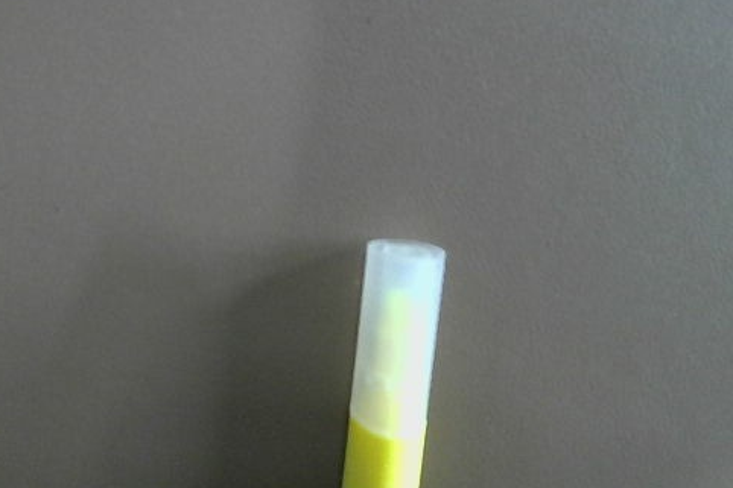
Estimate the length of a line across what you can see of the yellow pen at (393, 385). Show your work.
True size ≈ 1.5 cm
Opposite edges: (353, 381), (429, 390)
Size in the image = √((429 - 353)² + (390 - 381)²) = 77 px
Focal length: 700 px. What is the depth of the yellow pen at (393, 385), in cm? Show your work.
Distance = focal length · true size / size in the image = 700 · 1.5 / 77 = 13.6 cm
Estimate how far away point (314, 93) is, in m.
0.141
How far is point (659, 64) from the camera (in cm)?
14.2
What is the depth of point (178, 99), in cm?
14.1
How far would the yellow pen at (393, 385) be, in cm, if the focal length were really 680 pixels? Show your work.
Distance = focal length · true size / size in the image = 680 · 1.5 / 77 = 13.2 cm
